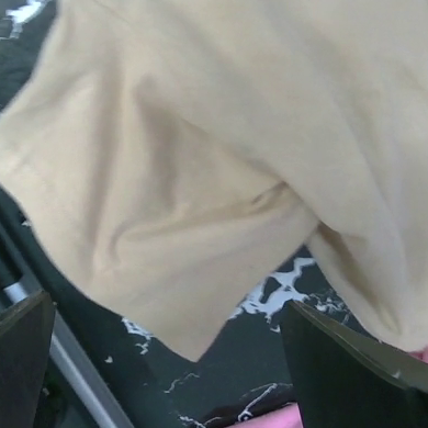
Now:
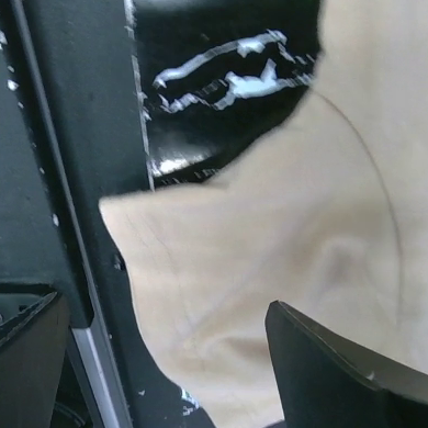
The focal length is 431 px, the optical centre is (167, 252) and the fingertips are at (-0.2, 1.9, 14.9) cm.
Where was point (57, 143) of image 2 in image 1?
out of view
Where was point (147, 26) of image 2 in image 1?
out of view
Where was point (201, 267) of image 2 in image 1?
[64, 170]
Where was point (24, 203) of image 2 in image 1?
out of view
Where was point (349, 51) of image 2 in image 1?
out of view
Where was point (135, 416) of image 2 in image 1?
[118, 394]
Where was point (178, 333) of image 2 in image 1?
[76, 241]
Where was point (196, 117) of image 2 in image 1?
[5, 51]
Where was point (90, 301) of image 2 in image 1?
[13, 260]
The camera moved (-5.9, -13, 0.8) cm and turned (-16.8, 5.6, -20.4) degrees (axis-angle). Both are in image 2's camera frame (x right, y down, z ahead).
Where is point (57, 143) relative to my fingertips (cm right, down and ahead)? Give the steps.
Same point in image 1: out of view, so can't triangulate
Depth ≈ 18.2 cm
Right of the camera = (x - centre x) × depth / focal length = (57 - 167) × 18.2 / 431 = -4.6 cm
Down from the camera = (y - centre y) × depth / focal length = (143 - 252) × 18.2 / 431 = -4.6 cm
Offset = (right, down, depth) - fingertips = (-4.6, -4.6, 18.2) - (-0.2, 1.9, 14.9) = (-4.4, -6.5, 3.3) cm
Would closing now pinch that exact spot? no
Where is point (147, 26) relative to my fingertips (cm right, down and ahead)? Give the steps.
Same point in image 1: out of view, so can't triangulate
Depth ≈ 13.8 cm
Right of the camera = (x - centre x) × depth / focal length = (147 - 167) × 13.8 / 431 = -0.6 cm
Down from the camera = (y - centre y) × depth / focal length = (26 - 252) × 13.8 / 431 = -7.2 cm
Offset = (right, down, depth) - fingertips = (-0.6, -7.2, 13.8) - (-0.2, 1.9, 14.9) = (-0.4, -9.1, -1.1) cm
Would closing now pinch that exact spot? no
